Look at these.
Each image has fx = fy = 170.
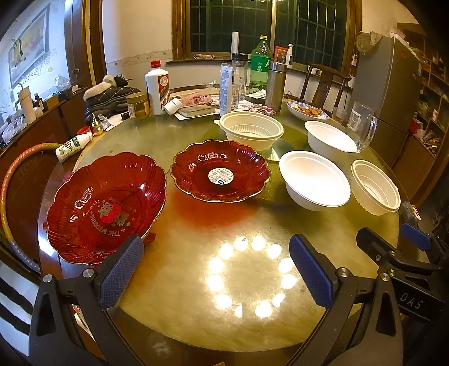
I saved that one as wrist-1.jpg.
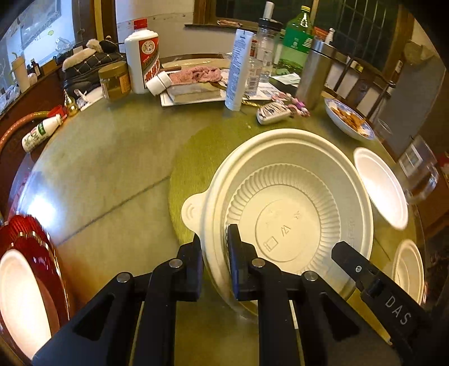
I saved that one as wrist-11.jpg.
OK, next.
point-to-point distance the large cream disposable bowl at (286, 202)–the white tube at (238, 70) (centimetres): 23.3
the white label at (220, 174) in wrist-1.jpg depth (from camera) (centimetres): 30.1
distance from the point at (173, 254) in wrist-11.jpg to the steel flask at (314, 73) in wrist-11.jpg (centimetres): 45.7
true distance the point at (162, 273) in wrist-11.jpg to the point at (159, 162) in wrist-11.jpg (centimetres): 21.1
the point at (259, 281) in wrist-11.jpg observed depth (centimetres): 6.7
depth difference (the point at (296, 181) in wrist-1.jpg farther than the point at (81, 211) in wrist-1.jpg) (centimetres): 6.4
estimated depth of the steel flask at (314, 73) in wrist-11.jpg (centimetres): 29.7
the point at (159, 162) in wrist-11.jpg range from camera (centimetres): 25.6
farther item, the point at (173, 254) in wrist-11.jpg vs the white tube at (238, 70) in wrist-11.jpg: white tube at (238, 70) in wrist-11.jpg
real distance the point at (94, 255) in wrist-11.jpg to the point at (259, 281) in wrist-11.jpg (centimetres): 20.8
